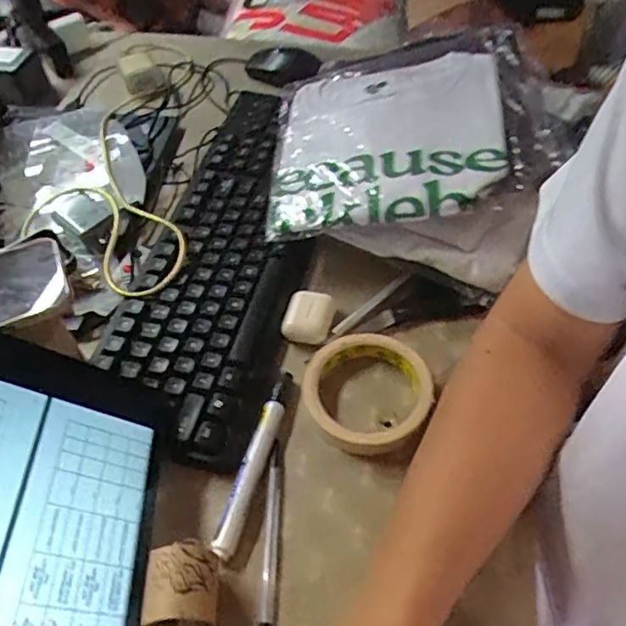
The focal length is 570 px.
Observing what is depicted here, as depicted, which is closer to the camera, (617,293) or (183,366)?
(617,293)

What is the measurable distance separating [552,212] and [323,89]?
34.5cm

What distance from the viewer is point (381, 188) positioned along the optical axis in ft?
1.58

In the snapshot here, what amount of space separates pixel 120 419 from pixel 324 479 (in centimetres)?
14.7

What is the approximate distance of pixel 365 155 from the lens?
0.50 m

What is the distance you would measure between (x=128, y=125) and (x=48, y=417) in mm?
415

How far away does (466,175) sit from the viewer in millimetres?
467

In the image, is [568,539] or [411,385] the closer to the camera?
[568,539]

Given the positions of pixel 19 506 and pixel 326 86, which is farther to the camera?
pixel 326 86

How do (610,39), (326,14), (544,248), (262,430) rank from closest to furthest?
(544,248), (262,430), (326,14), (610,39)

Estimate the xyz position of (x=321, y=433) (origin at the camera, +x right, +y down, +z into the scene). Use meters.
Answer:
(0.007, 0.090, 0.423)

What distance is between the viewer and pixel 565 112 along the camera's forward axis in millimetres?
565

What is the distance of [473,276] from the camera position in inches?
18.58

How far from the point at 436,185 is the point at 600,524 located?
0.894ft

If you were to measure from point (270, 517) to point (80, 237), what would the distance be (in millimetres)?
314

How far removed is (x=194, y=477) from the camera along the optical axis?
0.40 metres

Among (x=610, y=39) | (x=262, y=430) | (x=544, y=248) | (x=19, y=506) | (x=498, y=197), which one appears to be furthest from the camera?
(x=610, y=39)

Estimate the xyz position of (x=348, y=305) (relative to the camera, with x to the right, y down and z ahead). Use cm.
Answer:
(3.0, -0.6, 49.1)

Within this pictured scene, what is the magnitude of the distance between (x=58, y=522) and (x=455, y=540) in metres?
0.22

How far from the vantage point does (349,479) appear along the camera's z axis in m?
0.40

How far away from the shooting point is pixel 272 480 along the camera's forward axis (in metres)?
0.40

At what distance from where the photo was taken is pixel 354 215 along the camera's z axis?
1.569 ft

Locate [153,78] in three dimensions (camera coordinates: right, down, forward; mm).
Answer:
(-200, -295, 716)
